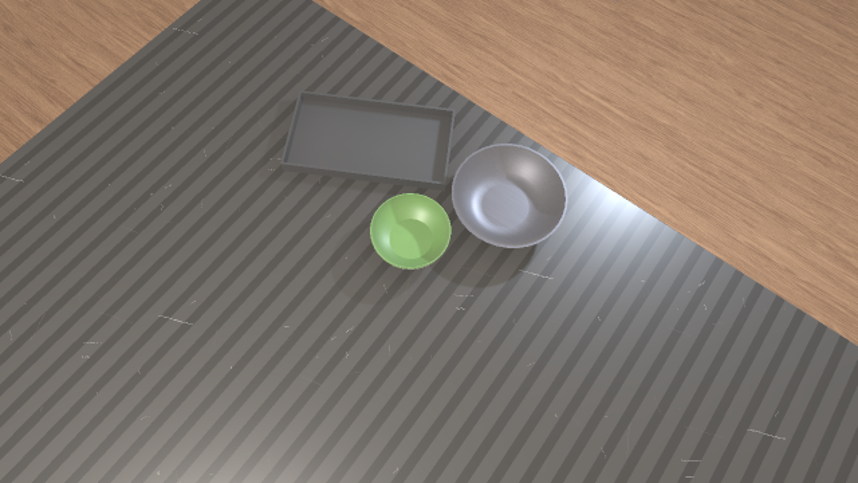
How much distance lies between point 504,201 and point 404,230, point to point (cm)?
14.9
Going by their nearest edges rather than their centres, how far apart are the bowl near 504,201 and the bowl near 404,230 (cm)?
1.2
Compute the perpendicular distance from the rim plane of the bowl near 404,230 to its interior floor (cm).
3.1
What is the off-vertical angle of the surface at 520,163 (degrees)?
41
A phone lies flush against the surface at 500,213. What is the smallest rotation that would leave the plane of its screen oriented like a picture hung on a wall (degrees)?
90
